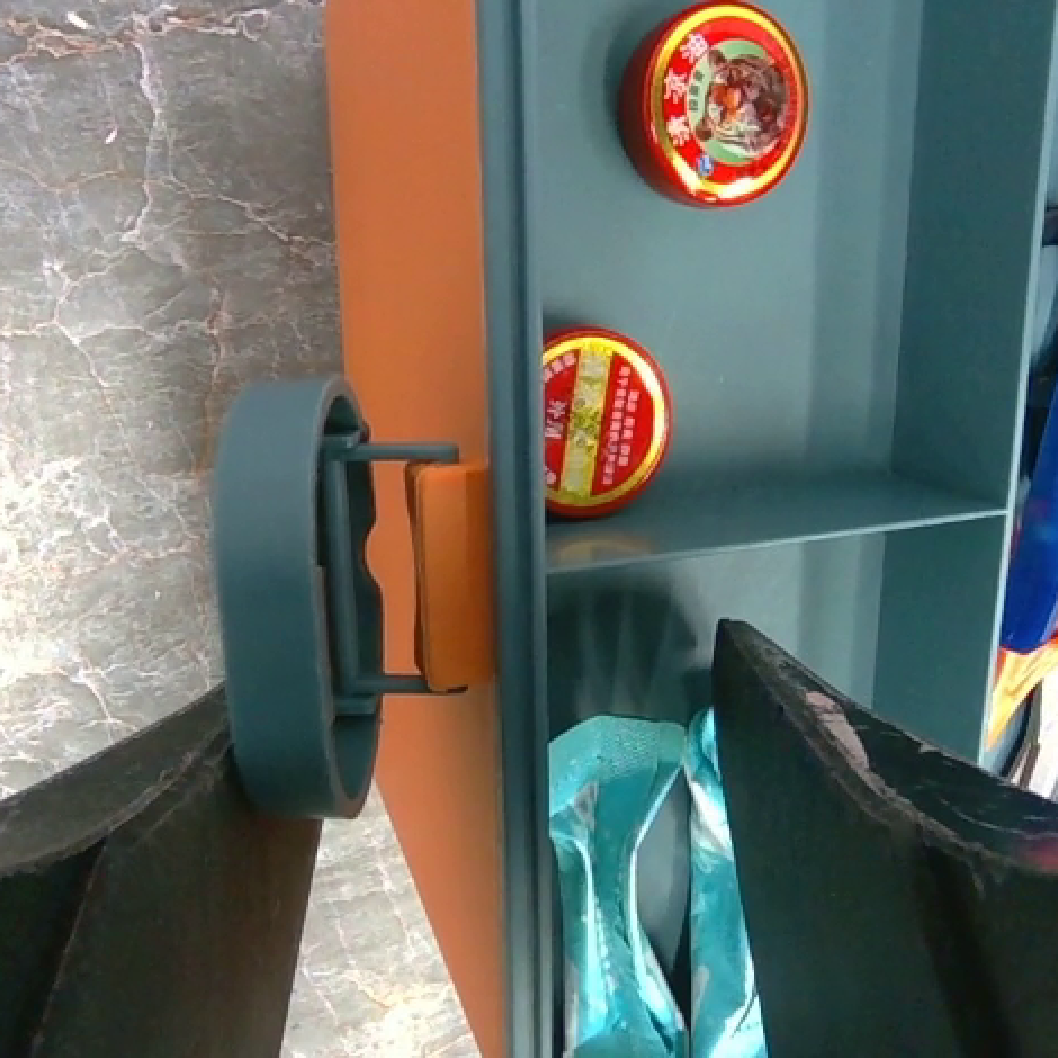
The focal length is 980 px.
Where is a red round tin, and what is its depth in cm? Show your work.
Position in the image: (714, 91)
Edges: (622, 103), (807, 103)
Apparent span = 807 - 622 = 185 px
Real span ≈ 2.5 cm
Distance = focal length · real span / apparent span = 980 · 2.5 / 185 = 13.2 cm
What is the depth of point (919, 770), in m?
0.088
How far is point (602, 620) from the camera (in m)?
0.144
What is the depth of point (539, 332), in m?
0.104
